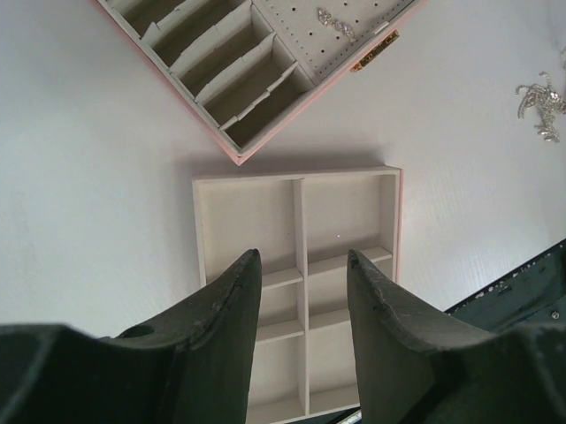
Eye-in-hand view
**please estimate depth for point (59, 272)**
approx. 29.2 cm

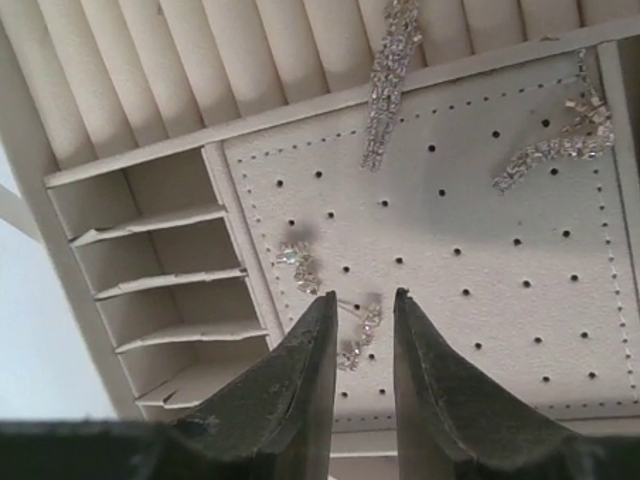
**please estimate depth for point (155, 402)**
approx. 21.6 cm

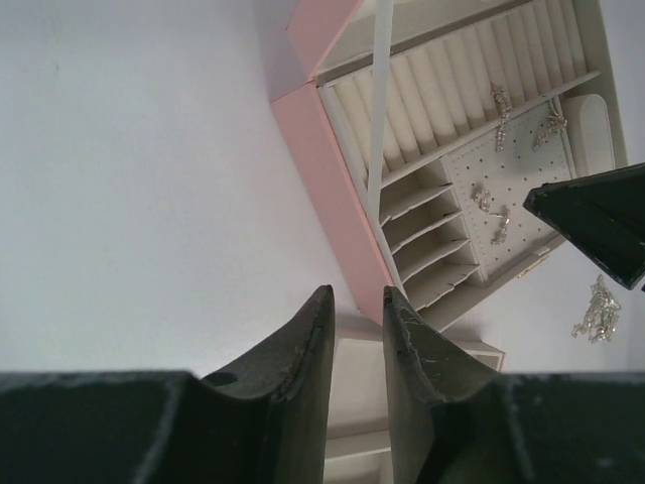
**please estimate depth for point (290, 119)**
approx. 27.8 cm

